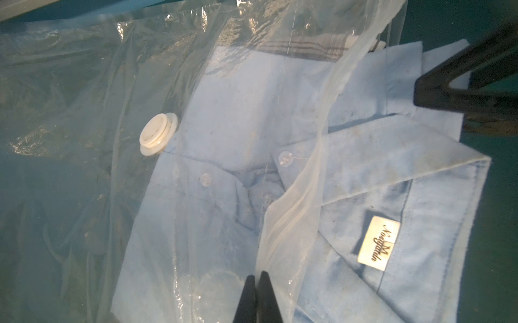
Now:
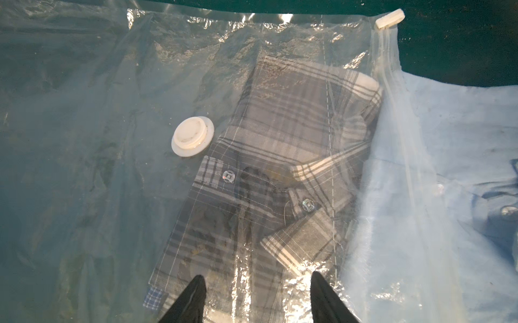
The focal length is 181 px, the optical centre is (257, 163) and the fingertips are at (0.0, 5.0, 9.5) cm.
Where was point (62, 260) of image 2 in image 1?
[74, 256]
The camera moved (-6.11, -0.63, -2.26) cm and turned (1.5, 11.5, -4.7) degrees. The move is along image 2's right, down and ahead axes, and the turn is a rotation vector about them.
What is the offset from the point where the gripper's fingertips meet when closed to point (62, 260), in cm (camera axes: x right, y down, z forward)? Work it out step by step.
In image 1: (74, 256)
Lens distortion: small
Corrected for the turn = (74, 256) rotated by (-1.5, -11.5, 4.7) degrees = (-35, 269)
Parallax in x = -35 - 62 = -97 px
Pixels from centre = -35 - 257 = -292 px
Depth = (focal length * move right - pixels from centre * move ahead) / parallax = (181 * (-6.11) - (-292) * (-2.26)) / (-97) = (-1105.91 - 659.92) / (-97) = -1765.83 / (-97) = 18.2 cm
Right of the camera ~ -19.6 cm
Down from the camera ~ 9.2 cm
Offset = (right, down, depth) - fingertips = (-19.6, 9.2, 18.2) - (0.0, 5.0, 9.5) = (-19.6, 4.2, 8.7) cm
Is that point where the fingertips would close? no
